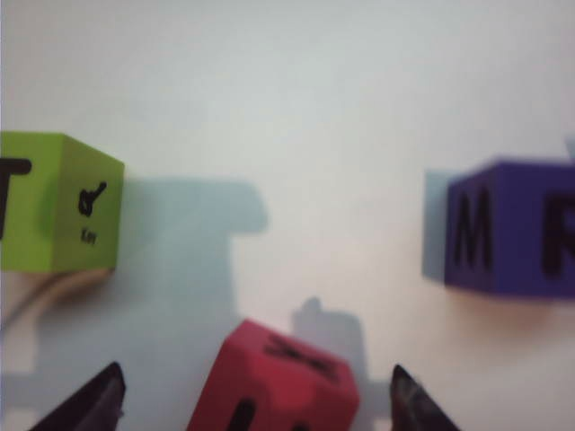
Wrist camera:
**Question:** If a push sent the red block @ [272, 382] sliding away from the lime green block @ [63, 206], which direction would it head from the camera's viewpoint, left or right?
**Answer:** Right.

**Question:** Turn this picture upside down. Is the red block @ [272, 382] then on the left or right of the lime green block @ [63, 206]?
**Answer:** Left.

